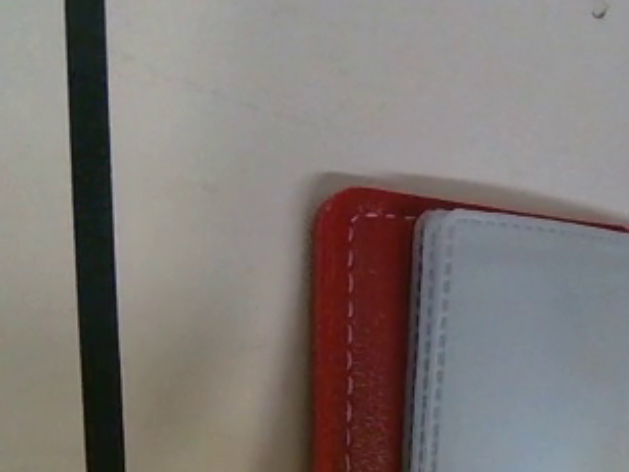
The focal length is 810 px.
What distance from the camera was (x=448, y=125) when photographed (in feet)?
0.35

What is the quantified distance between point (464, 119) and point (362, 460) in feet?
0.16

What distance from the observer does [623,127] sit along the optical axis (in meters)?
0.13

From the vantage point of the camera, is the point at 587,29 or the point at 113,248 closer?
the point at 113,248

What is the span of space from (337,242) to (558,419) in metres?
0.04

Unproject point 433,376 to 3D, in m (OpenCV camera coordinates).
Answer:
(0.014, 0.017, 0.094)

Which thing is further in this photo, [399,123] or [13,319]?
[399,123]

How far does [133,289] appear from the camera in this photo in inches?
3.30

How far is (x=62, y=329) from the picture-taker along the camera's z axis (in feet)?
0.26

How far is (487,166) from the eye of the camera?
112mm

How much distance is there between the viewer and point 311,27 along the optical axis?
0.10 m

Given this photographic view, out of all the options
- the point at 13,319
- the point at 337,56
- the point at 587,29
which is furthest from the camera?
the point at 587,29

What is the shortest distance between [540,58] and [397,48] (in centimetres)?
2.7

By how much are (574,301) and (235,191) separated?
1.96 inches

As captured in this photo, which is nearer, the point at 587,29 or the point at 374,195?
the point at 374,195

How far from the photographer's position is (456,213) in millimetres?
96

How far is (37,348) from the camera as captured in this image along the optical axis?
78 mm

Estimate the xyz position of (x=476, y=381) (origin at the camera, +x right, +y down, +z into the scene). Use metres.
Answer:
(0.020, 0.018, 0.098)

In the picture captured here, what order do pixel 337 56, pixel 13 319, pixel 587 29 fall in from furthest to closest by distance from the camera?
pixel 587 29
pixel 337 56
pixel 13 319

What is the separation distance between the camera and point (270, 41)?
0.307 feet

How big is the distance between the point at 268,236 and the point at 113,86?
0.074ft

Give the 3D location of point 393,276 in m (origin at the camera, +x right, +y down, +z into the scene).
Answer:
(0.009, 0.005, 0.095)

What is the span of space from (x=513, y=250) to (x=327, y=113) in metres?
0.03
